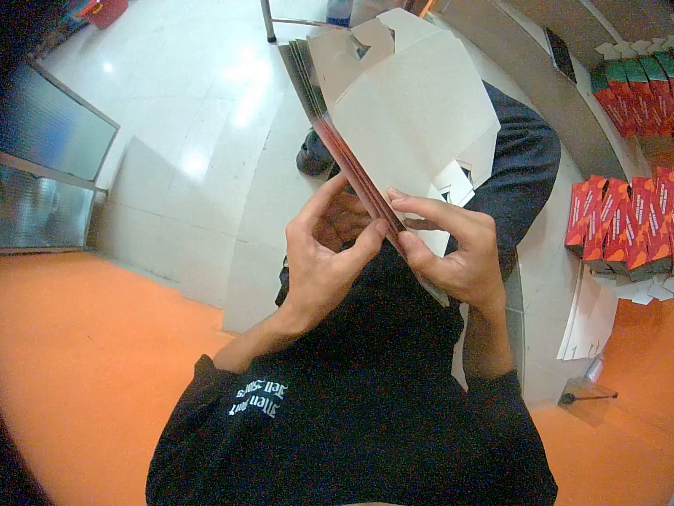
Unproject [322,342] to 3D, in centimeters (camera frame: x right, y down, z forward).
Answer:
(-1.5, 8.7, 24.1)

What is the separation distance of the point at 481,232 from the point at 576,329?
0.667m

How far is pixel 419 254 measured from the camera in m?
0.193

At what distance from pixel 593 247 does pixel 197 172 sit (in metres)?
1.337

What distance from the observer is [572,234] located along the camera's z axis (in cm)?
42.2

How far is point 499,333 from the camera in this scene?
0.231 m

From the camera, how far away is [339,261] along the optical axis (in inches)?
7.52

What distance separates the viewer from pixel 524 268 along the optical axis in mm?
445

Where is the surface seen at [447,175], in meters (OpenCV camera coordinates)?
(0.158, -0.115, 0.339)

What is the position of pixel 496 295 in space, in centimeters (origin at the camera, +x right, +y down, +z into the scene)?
(14.6, 3.9, 20.4)

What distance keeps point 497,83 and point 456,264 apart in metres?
0.566

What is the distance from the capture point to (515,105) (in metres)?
0.326

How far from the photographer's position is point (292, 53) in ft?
0.390

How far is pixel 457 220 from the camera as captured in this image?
0.178 metres

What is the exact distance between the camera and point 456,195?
0.352m
